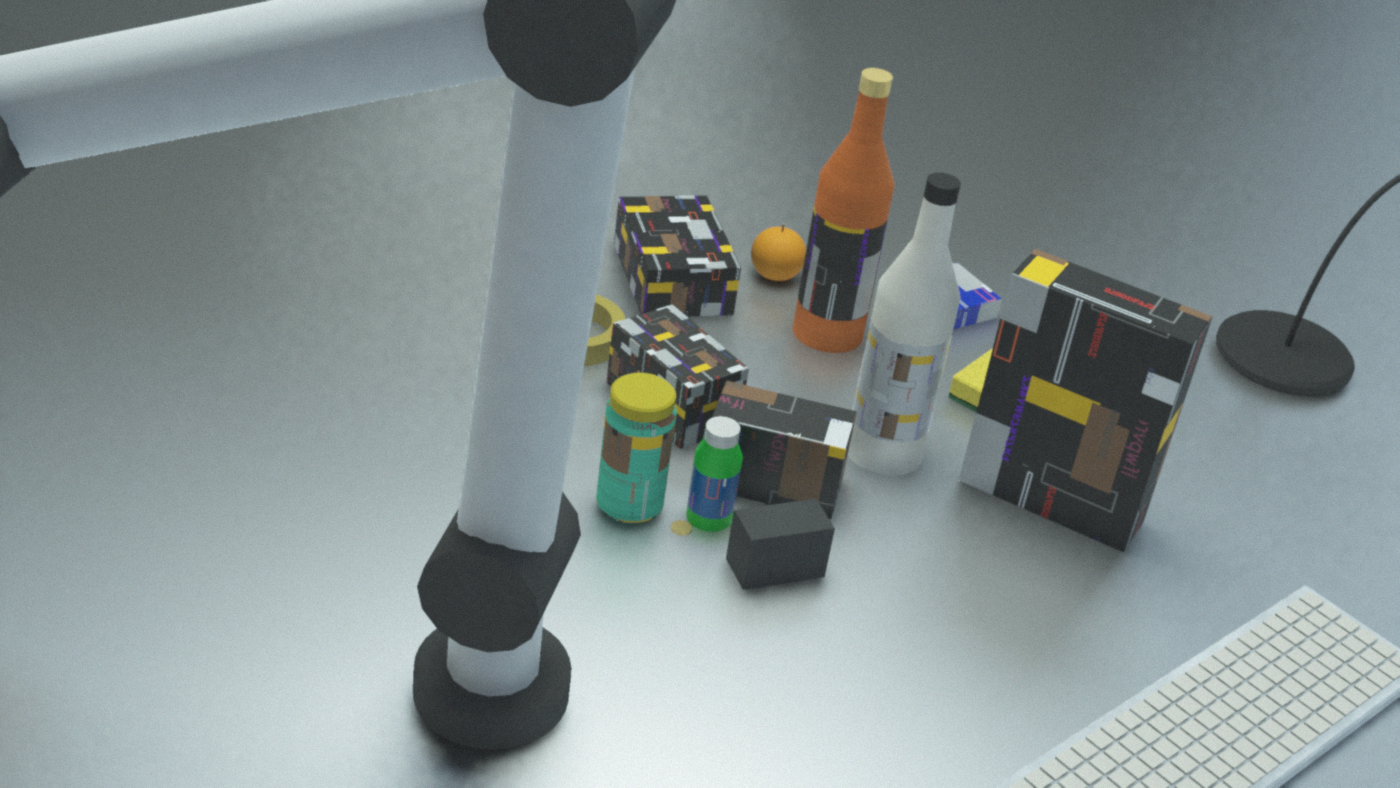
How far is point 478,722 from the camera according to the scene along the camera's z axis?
1.38 metres

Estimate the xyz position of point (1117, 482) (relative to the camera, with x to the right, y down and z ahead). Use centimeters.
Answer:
(38.0, 8.1, 166.0)

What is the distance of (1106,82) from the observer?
2544 mm

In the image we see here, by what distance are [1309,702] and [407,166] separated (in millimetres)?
1160

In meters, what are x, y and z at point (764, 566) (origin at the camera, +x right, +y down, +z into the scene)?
(0.056, 0.149, 1.578)

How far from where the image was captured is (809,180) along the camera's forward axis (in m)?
2.21

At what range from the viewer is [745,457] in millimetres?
1664

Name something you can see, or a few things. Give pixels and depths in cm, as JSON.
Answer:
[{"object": "coin", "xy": [681, 527], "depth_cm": 164.2}, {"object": "box", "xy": [678, 363], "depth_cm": 172.9}]

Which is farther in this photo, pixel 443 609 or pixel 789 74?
pixel 789 74

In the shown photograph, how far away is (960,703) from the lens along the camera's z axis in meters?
1.50

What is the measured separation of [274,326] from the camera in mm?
1825

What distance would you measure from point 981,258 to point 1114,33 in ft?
2.47

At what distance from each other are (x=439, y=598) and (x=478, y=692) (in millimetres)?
106

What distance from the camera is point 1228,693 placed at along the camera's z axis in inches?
60.33

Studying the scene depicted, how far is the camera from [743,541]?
61.85 inches

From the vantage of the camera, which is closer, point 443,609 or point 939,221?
point 443,609

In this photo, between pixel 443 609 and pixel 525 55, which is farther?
pixel 443 609

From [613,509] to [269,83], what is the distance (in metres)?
0.63
